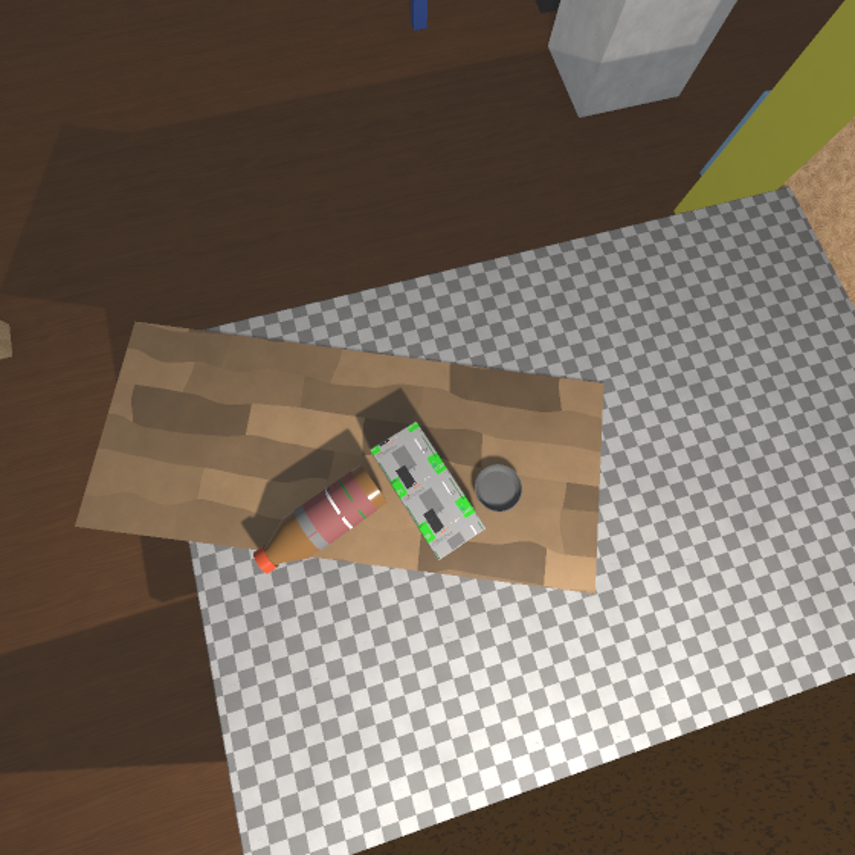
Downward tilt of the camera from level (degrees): 77 degrees
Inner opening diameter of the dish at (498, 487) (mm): 58 millimeters
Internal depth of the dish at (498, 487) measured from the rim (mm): 9 millimeters
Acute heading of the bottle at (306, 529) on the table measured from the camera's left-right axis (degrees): 36 degrees
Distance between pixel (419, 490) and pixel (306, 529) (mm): 134 millimeters
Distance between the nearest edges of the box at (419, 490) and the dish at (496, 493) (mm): 16 millimeters
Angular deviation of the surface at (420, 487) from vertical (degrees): 90 degrees
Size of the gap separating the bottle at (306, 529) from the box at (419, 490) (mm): 15 millimeters
